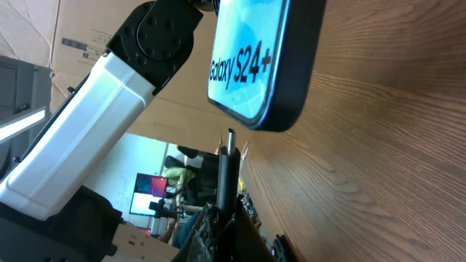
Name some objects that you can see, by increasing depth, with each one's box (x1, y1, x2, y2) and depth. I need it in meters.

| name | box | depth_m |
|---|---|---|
| cardboard box | [51, 0, 250, 152] | 0.820 |
| computer monitor | [130, 173, 167, 216] | 2.279 |
| black office chair | [165, 154, 219, 207] | 3.198 |

